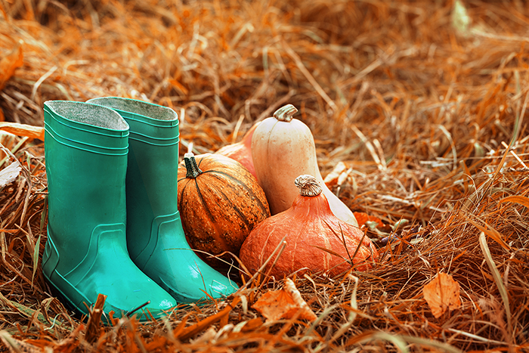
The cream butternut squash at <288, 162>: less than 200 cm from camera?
yes
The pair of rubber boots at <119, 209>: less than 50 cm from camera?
no
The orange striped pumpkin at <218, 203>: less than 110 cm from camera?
yes
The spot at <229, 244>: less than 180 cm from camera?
yes
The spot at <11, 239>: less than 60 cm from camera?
no
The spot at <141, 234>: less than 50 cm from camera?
no
